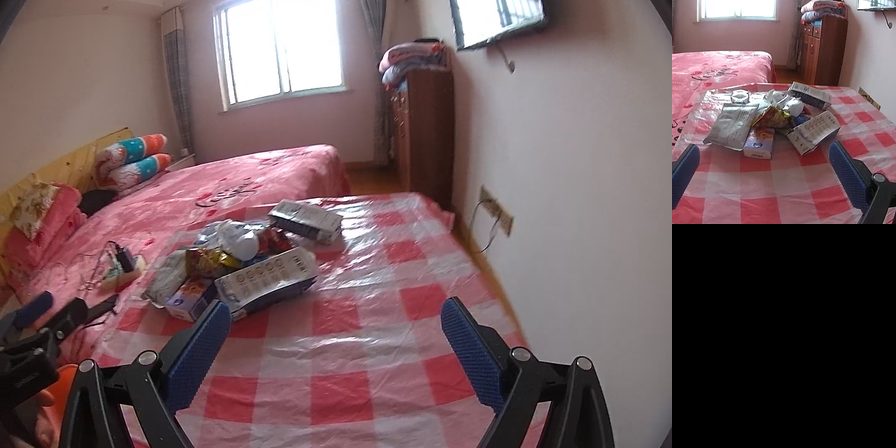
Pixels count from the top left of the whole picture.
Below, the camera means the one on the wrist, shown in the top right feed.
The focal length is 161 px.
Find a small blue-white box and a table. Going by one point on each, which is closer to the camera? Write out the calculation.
Small blue-white box: at (759, 144), depth ≈ 29.9 cm
Table: at (766, 192), depth ≈ 23.0 cm
Comparison: 23.0 < 29.9
Closer to the camera: table
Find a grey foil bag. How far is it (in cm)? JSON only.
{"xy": [730, 126], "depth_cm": 33.7}
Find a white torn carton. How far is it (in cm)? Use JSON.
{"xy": [815, 132], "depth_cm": 32.0}
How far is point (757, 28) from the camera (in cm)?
252.0
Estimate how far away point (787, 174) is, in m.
0.264
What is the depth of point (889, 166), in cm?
25.1
